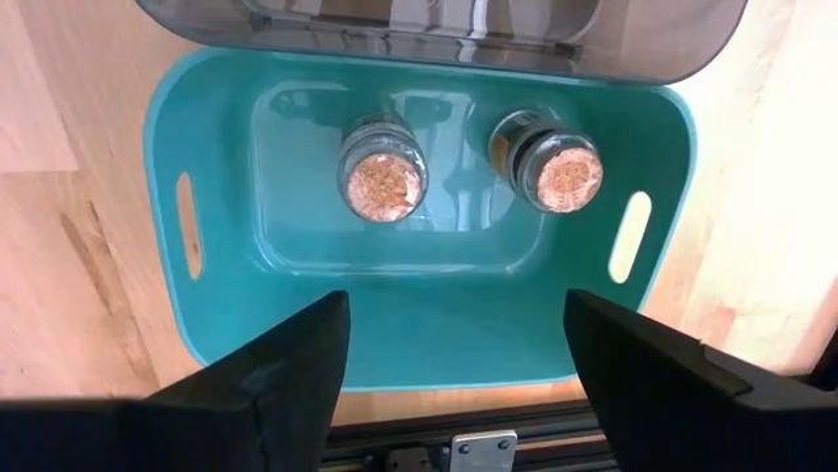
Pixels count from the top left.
1. I need the approach-axis distance from the fingertips to the teal tray located at (x=211, y=329). Give it in cm. Just the number.
6.5
2. State the lateral offset of the teal tray located at (x=211, y=329) with respect to the gripper tips. Give it in cm.
10.3 left
3. What's the vertical misalignment between the gripper heading and the teal tray located at (x=211, y=329), seen in the wrist cam? Give it in cm.
4.9 down
